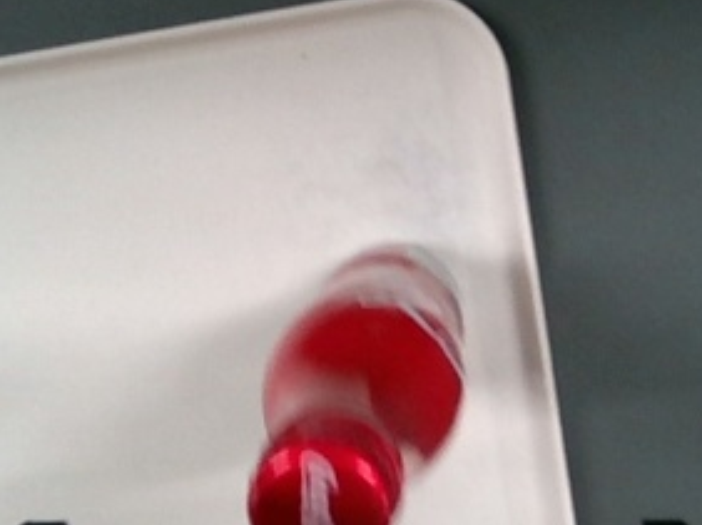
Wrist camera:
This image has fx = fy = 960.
Question: Which one is more distant from the lens: the bottle at (364, 404) or the spot at pixel (628, 394)?
Answer: the spot at pixel (628, 394)

Question: From the camera, how far is the spot at pixel (133, 496)? (in mm)
Answer: approx. 370mm

Question: How far apart, point to point, are the bottle at (364, 404) and the spot at pixel (394, 53)? (in mm)
Answer: approx. 171mm

Question: Please report the distance between the lens and the spot at pixel (521, 140). (in mm)
Answer: approx. 340mm

Question: What's the range from the camera to the spot at pixel (23, 367)? (in mm)
Answer: approx. 366mm

Question: Find the real distance, not the image one, between the spot at pixel (628, 394) and the spot at pixel (23, 367). (in mm)
Answer: approx. 224mm

Question: Compute the depth of the spot at pixel (394, 53) in camera coordinates. (in mm)
Answer: approx. 338mm

